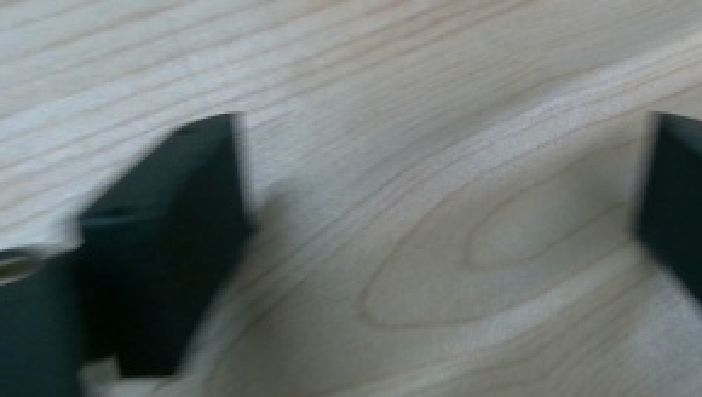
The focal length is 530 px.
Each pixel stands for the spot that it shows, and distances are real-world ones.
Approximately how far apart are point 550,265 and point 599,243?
0.011 m

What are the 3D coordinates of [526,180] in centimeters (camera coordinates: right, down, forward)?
(3.5, -0.4, 10.3)

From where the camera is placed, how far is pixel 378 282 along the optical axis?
99 millimetres

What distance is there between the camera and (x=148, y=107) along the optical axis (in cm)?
11.7

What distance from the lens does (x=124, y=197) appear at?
0.227 feet

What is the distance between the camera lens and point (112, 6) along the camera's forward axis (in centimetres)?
12.7

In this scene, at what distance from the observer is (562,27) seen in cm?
11.4

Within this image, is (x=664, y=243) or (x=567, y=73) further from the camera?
(x=567, y=73)

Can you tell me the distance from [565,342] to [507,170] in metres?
0.034

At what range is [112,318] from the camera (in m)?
0.070

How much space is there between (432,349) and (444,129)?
4.4cm

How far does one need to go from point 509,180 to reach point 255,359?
0.058 meters

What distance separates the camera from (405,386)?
9.2 centimetres

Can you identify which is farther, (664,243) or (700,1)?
(700,1)

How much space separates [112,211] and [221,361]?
0.137ft

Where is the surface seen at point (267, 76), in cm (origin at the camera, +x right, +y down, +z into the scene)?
(-1.8, -2.7, 11.6)

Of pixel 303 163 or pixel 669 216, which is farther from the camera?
pixel 303 163

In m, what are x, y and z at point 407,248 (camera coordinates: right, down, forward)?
(0.011, 0.009, 0.101)

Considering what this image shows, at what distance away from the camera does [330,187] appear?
106 millimetres

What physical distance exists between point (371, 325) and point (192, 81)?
6.5 cm

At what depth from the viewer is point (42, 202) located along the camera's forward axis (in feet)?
0.366
